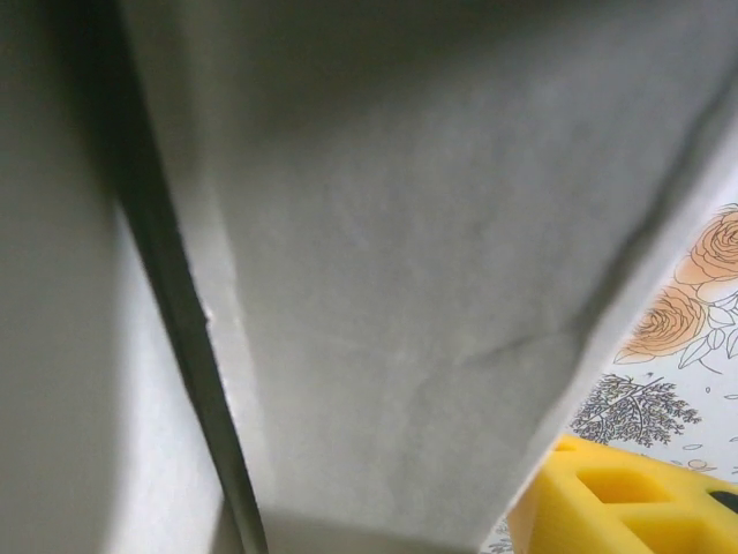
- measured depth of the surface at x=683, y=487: 6.4 centimeters
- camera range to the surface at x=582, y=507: 6.1 centimeters
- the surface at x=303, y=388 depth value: 6.0 centimeters
